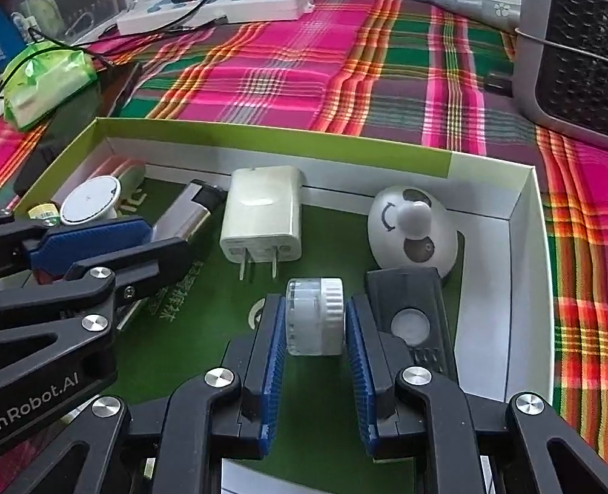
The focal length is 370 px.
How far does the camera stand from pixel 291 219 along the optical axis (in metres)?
0.15

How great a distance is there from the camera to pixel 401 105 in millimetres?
218

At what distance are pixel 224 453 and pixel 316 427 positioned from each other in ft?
0.19

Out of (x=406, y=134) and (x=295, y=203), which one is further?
(x=406, y=134)

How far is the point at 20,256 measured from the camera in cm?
11.5

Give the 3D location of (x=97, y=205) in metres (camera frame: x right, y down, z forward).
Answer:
(-0.092, -0.017, 0.148)

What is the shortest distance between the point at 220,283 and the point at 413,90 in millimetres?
173

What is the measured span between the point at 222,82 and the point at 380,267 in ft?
0.63

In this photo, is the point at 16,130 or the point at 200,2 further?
the point at 200,2

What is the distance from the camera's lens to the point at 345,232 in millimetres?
165

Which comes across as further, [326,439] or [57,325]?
[326,439]

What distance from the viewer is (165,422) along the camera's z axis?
65 mm

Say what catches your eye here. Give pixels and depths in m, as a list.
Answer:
- small white-capped jar [315, 318]: 0.118 m
- black remote [409, 321]: 0.115 m

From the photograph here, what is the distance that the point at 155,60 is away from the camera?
31.3cm

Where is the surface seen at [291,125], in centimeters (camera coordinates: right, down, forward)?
(-0.8, -7.4, 21.9)

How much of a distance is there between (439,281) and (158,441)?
0.10 meters

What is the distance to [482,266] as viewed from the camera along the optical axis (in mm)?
146

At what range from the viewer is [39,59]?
25.8 cm
